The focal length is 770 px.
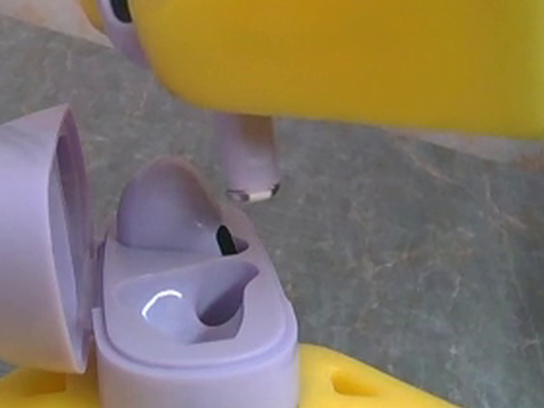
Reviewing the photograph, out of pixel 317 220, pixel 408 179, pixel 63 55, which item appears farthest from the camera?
pixel 63 55

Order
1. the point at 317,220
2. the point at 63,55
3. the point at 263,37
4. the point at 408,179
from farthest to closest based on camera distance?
1. the point at 63,55
2. the point at 408,179
3. the point at 317,220
4. the point at 263,37

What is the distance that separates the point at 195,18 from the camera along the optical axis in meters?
0.07

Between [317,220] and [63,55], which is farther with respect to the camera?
[63,55]

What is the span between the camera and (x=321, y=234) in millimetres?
553

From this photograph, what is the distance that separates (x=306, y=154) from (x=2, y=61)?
0.986ft

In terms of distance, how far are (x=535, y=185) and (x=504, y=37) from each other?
0.63 m

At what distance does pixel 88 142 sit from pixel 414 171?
0.886 ft

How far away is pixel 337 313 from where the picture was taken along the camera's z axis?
48.7 centimetres

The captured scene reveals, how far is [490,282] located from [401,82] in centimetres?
49.8

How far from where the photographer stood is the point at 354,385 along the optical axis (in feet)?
0.27

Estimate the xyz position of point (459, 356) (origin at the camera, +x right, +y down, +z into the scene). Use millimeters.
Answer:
(109, 88, 477)

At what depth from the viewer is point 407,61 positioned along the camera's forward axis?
2.63 inches

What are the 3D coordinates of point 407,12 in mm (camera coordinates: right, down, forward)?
(11, -16, 63)

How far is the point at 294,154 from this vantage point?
64.0 centimetres

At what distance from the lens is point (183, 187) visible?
0.303 feet

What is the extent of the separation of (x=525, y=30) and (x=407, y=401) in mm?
36

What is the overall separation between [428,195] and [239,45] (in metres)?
0.57

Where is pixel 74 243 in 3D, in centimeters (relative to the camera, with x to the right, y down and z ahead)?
(-2.1, 0.4, 8.0)

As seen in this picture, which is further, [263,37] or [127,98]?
[127,98]

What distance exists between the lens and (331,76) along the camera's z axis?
6.9 cm

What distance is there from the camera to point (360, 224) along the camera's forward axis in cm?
57.1

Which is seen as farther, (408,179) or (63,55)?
(63,55)
